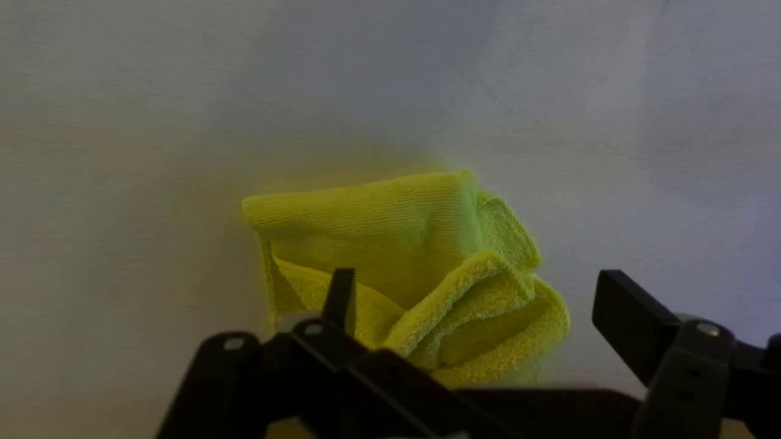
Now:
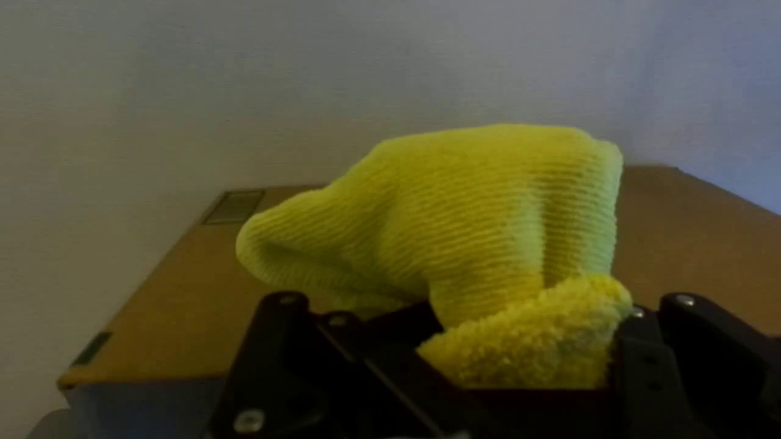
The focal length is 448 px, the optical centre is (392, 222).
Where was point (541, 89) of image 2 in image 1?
hidden
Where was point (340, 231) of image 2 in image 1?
moved
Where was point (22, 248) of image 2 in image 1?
out of view
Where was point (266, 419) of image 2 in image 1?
on the gripper
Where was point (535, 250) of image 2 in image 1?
moved
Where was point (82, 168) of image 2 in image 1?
[0, 375]
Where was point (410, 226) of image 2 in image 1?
moved
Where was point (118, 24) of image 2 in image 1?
[71, 209]
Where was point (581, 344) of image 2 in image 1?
on the gripper
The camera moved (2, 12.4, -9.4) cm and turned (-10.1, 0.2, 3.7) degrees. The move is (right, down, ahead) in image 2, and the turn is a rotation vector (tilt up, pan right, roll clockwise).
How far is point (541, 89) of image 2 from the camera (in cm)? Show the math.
Match in image 1: hidden, so can't triangulate
Depth ≈ 42.4 cm
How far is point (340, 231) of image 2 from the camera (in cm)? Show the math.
Match in image 1: it moved, so can't triangulate
Depth ≈ 12.5 cm
